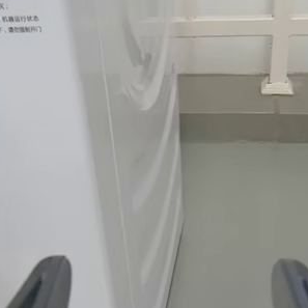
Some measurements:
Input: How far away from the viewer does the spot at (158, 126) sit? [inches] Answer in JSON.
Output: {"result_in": 23.3}
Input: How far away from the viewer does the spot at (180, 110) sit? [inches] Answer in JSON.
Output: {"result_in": 43.9}
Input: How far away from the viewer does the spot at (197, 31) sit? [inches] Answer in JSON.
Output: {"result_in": 43.4}
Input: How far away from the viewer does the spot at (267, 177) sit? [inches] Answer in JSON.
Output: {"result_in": 39.4}
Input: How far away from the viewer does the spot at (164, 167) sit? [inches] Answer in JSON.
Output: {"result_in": 25.3}
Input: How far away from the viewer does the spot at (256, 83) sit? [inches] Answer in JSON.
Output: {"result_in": 47.5}
